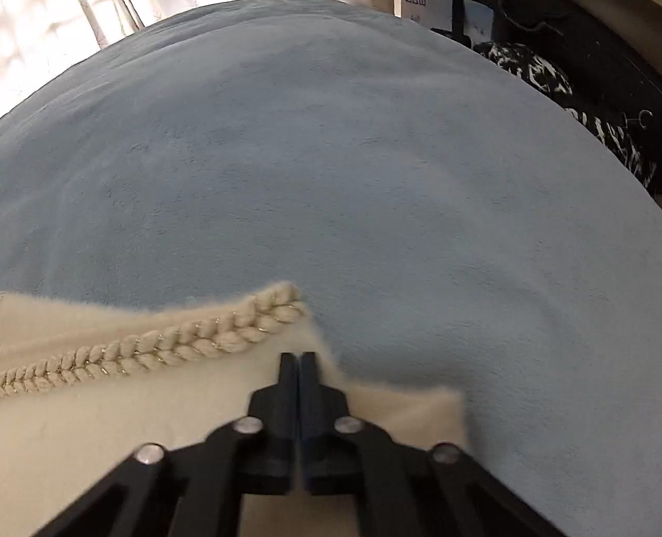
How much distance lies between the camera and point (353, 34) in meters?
0.355

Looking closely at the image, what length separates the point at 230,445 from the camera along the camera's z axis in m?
0.064

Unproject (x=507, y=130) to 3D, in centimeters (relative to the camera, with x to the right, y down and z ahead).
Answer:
(14.5, -11.1, 21.3)

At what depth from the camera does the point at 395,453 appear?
6.5 cm

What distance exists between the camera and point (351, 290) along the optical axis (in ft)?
0.455

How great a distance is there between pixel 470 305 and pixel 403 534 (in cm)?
10.7

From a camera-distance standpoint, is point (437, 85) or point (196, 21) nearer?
point (437, 85)

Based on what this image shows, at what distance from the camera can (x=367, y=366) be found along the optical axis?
0.392 ft

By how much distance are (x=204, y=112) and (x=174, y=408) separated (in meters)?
0.239

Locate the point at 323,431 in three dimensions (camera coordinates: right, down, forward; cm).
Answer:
(-0.1, 4.1, 7.3)

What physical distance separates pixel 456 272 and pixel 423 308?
26 mm

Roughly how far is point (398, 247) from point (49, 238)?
241mm

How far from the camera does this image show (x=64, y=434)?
0.092 metres

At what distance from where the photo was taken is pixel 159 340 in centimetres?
11.6

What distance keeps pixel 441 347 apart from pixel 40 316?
210 mm

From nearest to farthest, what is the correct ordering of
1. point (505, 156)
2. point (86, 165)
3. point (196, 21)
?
point (505, 156) → point (86, 165) → point (196, 21)

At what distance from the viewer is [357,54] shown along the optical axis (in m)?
0.302

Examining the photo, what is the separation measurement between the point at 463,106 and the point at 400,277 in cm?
19.0

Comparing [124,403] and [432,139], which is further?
[432,139]

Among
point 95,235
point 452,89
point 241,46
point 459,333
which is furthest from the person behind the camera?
point 241,46

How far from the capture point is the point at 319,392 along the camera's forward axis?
9.0 cm

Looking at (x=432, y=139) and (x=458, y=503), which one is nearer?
(x=458, y=503)

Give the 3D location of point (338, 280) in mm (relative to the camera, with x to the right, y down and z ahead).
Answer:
(3, 5, 141)
